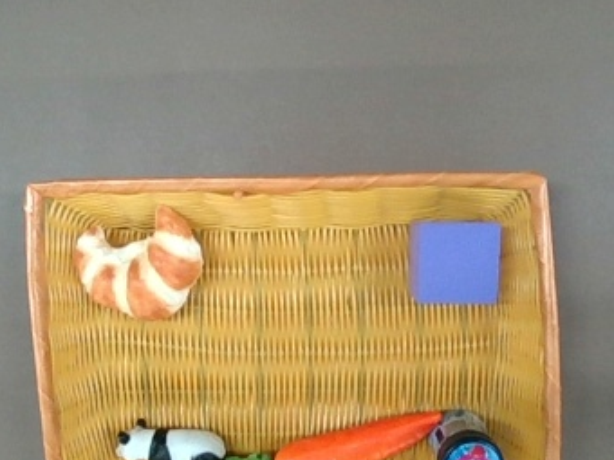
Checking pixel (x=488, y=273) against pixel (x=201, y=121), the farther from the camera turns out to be pixel (x=201, y=121).
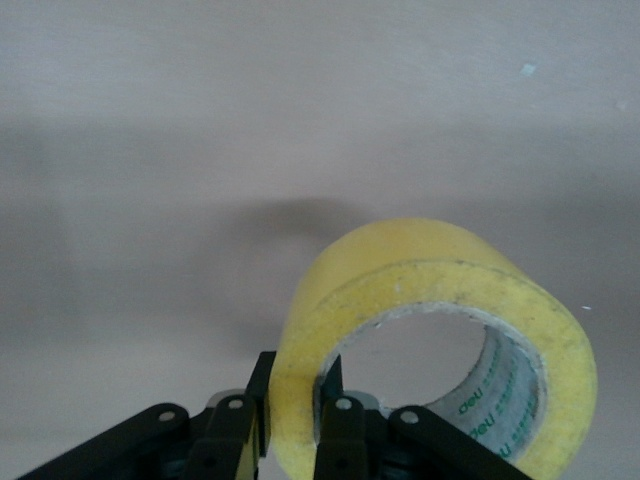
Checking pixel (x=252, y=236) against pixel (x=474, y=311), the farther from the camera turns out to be pixel (x=252, y=236).
